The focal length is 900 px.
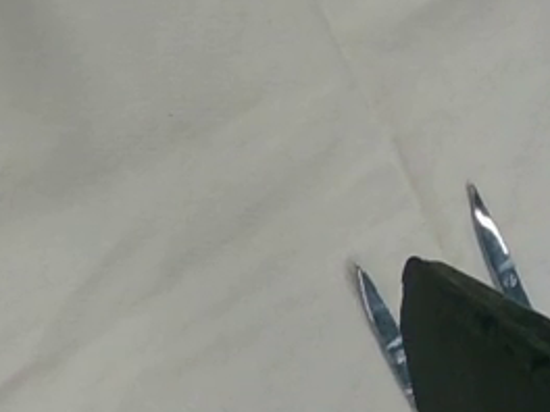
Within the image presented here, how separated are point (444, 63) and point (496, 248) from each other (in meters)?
0.08

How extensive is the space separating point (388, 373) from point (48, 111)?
172 millimetres

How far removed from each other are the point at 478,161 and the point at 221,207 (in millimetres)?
106

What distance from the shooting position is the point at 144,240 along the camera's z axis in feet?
1.04

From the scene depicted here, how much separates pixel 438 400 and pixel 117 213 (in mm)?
194

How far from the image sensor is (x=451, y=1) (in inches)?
13.47

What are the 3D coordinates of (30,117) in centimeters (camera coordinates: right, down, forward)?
(-8.2, -2.9, 29.1)

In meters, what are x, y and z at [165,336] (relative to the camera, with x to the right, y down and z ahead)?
(-0.041, 0.047, 0.328)

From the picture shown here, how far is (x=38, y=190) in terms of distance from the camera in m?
0.30

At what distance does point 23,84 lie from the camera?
0.29m

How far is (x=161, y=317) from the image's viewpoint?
12.80 inches

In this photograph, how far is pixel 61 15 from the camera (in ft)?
0.94

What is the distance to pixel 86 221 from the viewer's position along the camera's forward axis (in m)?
0.31

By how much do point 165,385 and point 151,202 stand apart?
70 mm

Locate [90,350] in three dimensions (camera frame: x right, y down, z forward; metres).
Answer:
(-0.066, 0.051, 0.318)

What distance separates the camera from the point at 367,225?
1.149 feet

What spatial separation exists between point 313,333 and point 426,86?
0.10 metres

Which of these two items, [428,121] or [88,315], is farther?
[428,121]

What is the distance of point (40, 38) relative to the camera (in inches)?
11.28
